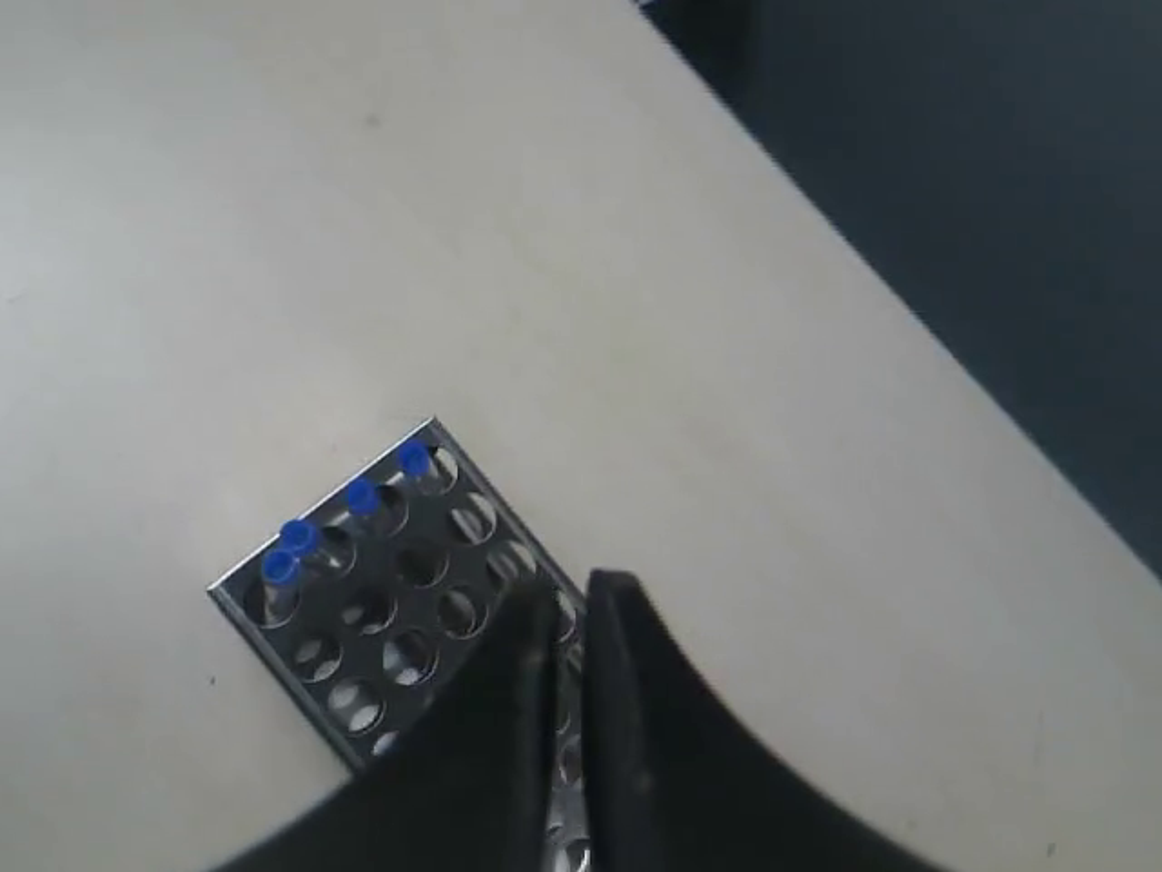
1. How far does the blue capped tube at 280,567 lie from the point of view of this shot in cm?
33.1 cm
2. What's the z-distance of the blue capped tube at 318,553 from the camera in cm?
35.1 cm
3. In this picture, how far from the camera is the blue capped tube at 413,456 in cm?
34.3 cm
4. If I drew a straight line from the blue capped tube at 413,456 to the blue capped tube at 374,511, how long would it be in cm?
3.4 cm
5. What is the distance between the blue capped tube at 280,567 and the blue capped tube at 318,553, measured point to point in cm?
2.2 cm
